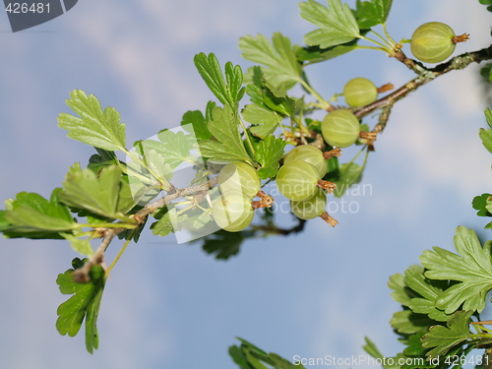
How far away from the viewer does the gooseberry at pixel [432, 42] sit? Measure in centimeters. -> 20.4
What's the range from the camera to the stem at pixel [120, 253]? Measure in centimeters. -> 16.6
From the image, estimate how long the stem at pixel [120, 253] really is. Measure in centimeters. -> 1.7
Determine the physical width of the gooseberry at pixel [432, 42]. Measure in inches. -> 0.6
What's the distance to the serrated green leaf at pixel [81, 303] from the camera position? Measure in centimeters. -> 17.7
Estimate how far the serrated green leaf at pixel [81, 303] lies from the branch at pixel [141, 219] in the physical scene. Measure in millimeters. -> 37
